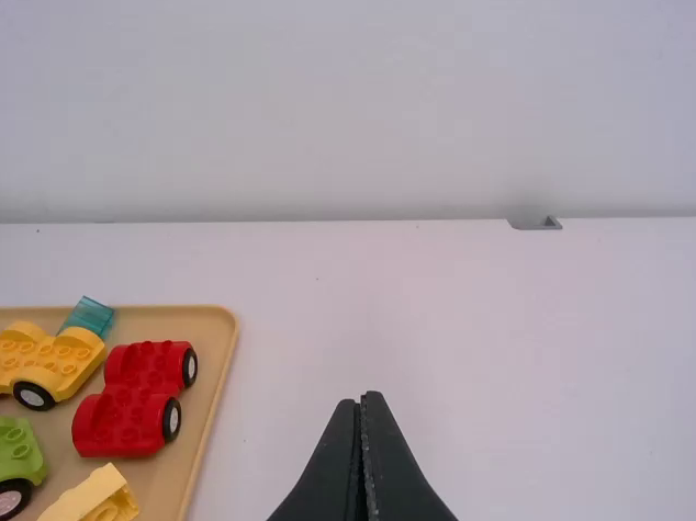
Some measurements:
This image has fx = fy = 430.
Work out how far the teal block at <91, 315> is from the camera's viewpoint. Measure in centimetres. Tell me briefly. The estimated depth of the teal block at <91, 315> from the camera is 37.7 centimetres.
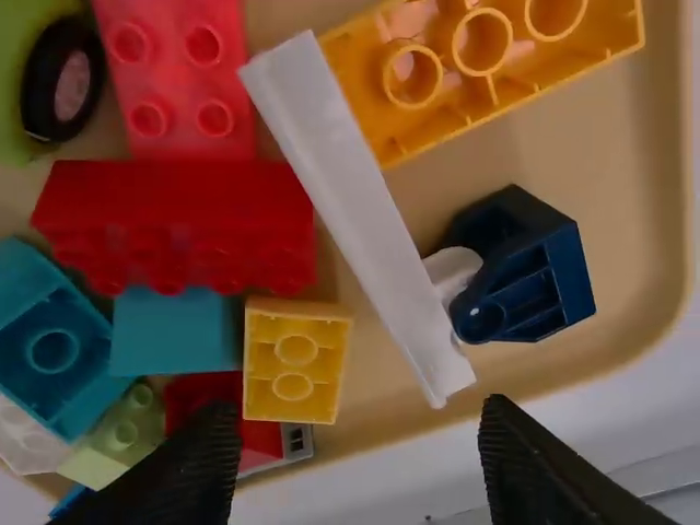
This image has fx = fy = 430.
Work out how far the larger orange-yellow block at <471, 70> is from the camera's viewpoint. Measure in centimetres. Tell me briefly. The estimated depth of the larger orange-yellow block at <471, 70> from the camera is 9.7 centimetres.
